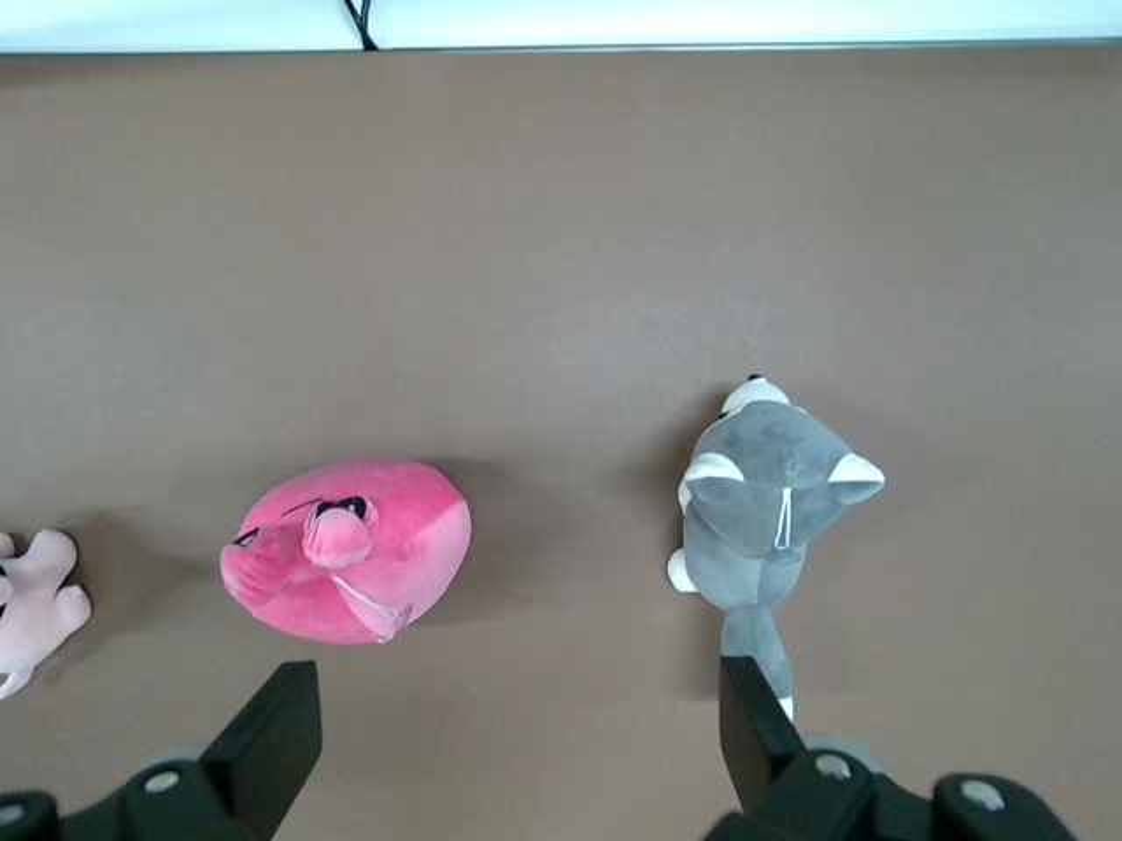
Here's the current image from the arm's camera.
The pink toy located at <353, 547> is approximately 171 mm in width.
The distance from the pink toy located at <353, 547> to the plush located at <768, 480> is 283 mm.
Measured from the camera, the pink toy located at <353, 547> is 437 mm away.
